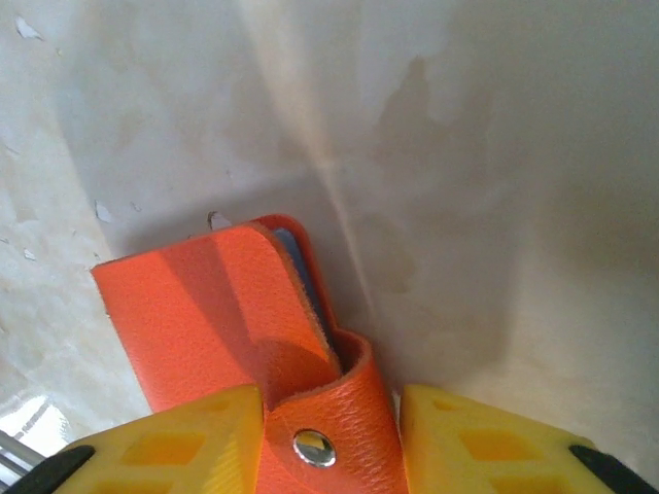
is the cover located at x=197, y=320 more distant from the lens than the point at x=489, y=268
Yes
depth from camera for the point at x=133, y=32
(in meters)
0.096 m
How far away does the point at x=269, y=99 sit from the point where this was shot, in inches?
3.3 in
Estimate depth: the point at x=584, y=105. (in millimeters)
61 mm
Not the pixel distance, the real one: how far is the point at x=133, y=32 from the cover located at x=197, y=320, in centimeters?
7.0 cm
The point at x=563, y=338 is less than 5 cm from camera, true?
No
